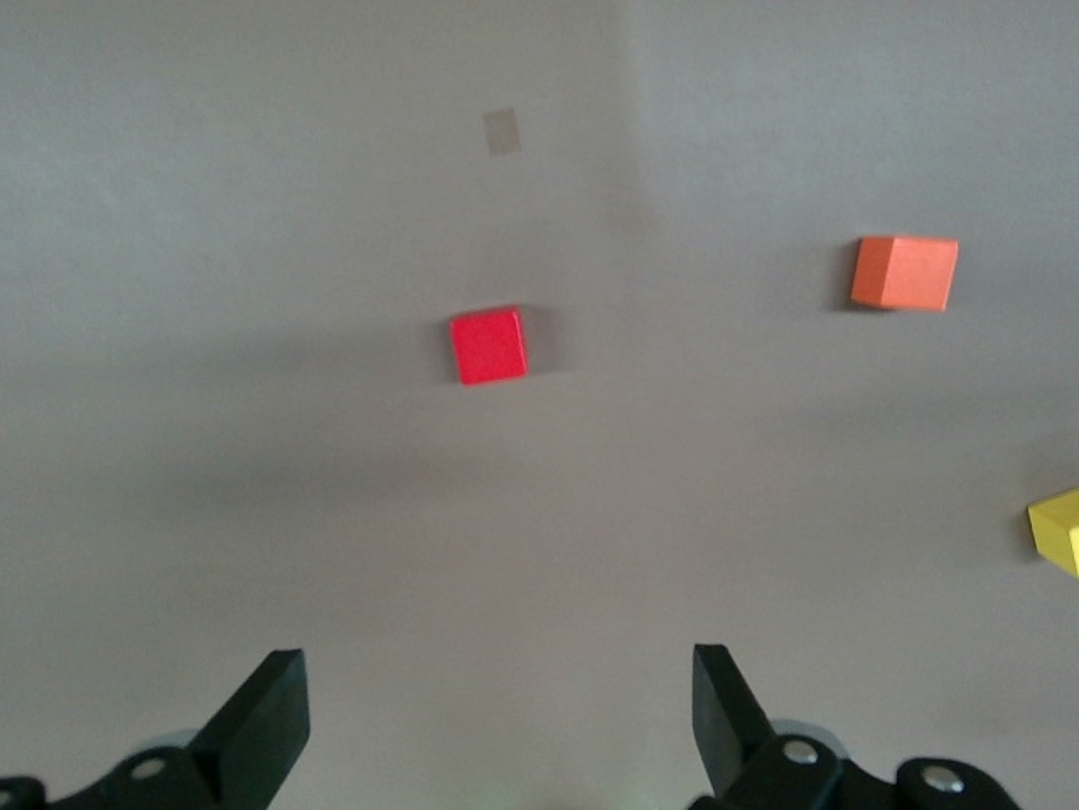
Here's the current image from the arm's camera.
Ignore everything else; how wide is the red block @ <489, 348>? Reply in plain English.
About 5.3cm, judging by the image.
